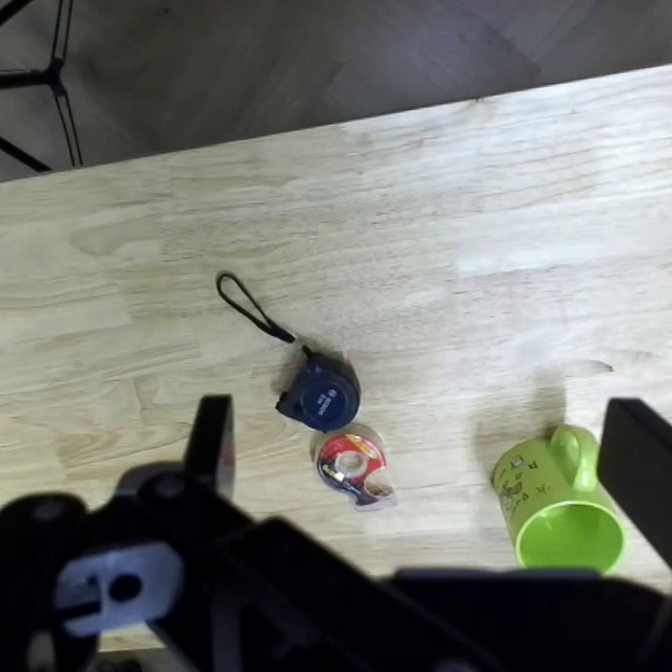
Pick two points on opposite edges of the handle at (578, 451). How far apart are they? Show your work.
Actual size ≈ 5.4 cm
Endpoints: (564, 424), (596, 486)
Size in the image = √((596 − 564)² + (486 − 424)²) = 70 px
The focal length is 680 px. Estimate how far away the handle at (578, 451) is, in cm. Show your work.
Distance = focal length × actual size / size in the image = 680 × 5.4 / 70 = 52.5 cm
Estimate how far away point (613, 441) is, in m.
0.155
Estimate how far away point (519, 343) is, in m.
0.583
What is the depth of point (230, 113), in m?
1.180
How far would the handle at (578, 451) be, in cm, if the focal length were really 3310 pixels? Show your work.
Distance = focal length × actual size / size in the image = 3310 × 5.4 / 70 = 255.3 cm
